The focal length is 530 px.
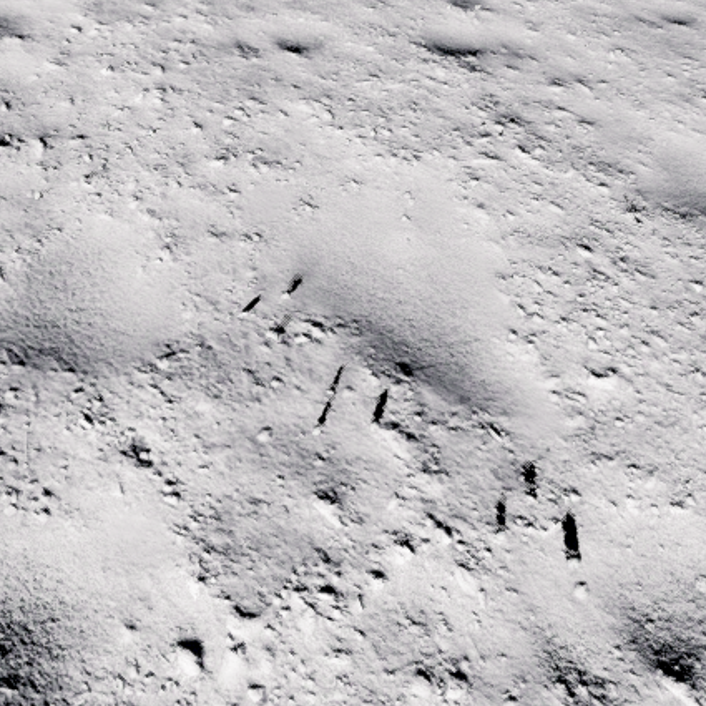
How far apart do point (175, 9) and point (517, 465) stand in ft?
13.9

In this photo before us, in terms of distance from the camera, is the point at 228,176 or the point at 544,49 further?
the point at 544,49

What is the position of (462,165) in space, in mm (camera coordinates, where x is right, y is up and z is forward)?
(704, 1244, 3495)

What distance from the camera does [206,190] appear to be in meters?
2.92

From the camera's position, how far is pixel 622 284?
317 cm

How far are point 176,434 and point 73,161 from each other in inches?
71.8

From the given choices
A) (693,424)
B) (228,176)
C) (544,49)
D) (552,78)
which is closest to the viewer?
(693,424)

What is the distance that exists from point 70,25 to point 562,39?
13.9 ft

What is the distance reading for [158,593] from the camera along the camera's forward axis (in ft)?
6.16

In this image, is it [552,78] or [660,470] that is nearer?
[660,470]

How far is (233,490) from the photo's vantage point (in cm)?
211

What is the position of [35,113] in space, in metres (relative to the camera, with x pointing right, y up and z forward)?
(-2.00, 1.50, 2.97)

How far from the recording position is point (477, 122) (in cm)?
381

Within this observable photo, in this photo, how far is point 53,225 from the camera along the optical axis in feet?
8.41

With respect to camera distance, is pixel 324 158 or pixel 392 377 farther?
pixel 324 158

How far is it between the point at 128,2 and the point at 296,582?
449 cm

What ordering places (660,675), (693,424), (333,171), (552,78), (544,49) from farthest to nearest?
(544,49), (552,78), (333,171), (693,424), (660,675)

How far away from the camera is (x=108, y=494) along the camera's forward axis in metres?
1.99

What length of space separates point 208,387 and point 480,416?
123cm

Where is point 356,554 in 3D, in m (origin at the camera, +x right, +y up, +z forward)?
(0.00, -0.74, 2.11)

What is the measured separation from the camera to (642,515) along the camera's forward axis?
96.7 inches

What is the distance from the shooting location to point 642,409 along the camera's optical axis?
9.00 feet

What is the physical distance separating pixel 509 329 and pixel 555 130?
1.98 meters
